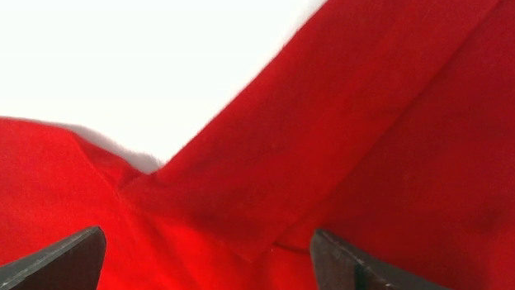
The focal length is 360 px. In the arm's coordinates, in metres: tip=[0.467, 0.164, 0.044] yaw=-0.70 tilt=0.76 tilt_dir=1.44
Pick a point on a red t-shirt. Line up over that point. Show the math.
Red t-shirt: at (392, 140)
Where the gripper would land: (218, 227)
Gap right in the picture ≈ 0.067 m
Gap up in the picture ≈ 0.042 m
Picture right, in the arm's axes = (cos(yaw), sin(yaw)) = (cos(-0.70), sin(-0.70)) = (0.765, -0.644)
Picture up, in the arm's axes = (-sin(yaw), cos(yaw)) = (0.644, 0.765)
Move = gap right × picture right + gap up × picture up = 0.067 × (0.765, -0.644) + 0.042 × (0.644, 0.765) = (0.078, -0.011) m
New position = tip + move = (0.467, 0.164) + (0.078, -0.011) = (0.545, 0.153) m
Distance to move = √(0.078² + (-0.011)²) = 0.079 m
Lined up before the move (within 0.02 m)? 0.079 ≥ 0.02, so no
